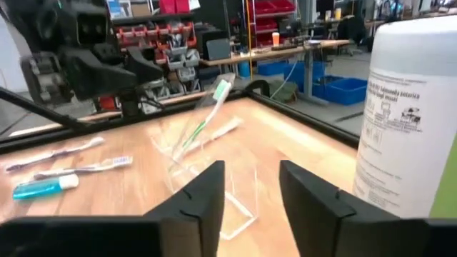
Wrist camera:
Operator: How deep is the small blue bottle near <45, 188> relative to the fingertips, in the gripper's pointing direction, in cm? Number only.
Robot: 22.9
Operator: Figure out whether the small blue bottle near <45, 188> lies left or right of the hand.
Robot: left
